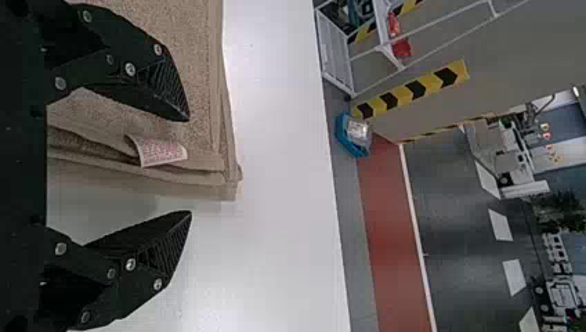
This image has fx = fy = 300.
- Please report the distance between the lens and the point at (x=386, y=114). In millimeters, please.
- 2206 millimeters
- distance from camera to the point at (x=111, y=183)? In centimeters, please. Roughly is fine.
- 19 centimeters
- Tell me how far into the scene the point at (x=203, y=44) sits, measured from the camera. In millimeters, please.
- 260 millimeters
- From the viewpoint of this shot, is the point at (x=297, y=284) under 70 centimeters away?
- yep
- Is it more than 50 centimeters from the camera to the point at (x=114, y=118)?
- nope
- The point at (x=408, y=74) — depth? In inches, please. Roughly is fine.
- 77 inches
